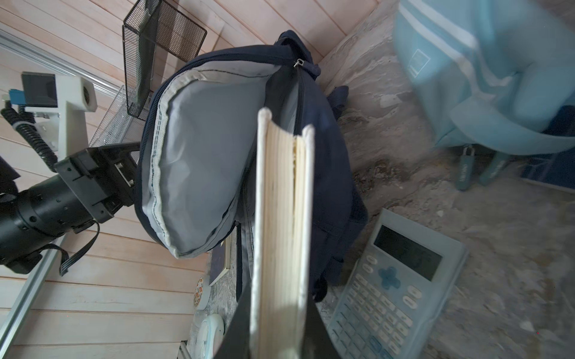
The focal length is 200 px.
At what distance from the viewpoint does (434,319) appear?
0.17m

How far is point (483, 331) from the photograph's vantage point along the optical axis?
15.0cm

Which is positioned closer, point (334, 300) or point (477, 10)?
point (477, 10)

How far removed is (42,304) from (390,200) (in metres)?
0.87

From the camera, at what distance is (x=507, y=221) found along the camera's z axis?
0.515ft

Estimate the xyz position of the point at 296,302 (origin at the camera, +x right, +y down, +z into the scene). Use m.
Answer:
(0.007, 0.039, 0.065)

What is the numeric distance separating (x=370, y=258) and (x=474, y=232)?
0.298 ft

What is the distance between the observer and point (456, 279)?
170 millimetres

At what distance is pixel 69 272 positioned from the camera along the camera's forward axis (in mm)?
581

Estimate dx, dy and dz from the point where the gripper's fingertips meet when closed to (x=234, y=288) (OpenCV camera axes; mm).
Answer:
(-96, 210, 400)

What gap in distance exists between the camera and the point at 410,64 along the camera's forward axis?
0.773 feet

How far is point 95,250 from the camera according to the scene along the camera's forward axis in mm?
625

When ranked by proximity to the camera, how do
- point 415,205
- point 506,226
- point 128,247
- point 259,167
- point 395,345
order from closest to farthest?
point 259,167 → point 506,226 → point 395,345 → point 415,205 → point 128,247

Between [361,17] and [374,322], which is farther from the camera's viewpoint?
[361,17]

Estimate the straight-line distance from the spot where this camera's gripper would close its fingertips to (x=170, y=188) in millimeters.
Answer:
162

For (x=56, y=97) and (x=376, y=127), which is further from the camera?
(x=376, y=127)

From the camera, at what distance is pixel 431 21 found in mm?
207

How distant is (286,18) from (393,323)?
1.810 ft

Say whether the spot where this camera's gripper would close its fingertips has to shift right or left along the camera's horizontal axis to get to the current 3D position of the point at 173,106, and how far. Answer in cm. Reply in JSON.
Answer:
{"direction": "left", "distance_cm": 8.9}

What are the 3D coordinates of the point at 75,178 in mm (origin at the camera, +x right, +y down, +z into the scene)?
(-183, 2, 185)

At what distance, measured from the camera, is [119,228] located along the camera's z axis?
0.67 meters

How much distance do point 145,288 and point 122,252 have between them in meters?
0.14

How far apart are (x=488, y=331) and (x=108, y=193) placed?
13.46 inches

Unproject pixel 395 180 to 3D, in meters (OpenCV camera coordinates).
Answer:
(0.147, 0.005, 0.241)

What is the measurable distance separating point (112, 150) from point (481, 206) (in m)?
0.36

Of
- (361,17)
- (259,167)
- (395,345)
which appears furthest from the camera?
(361,17)

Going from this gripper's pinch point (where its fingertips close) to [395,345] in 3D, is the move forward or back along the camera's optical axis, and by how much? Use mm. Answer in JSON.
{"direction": "forward", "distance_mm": 83}
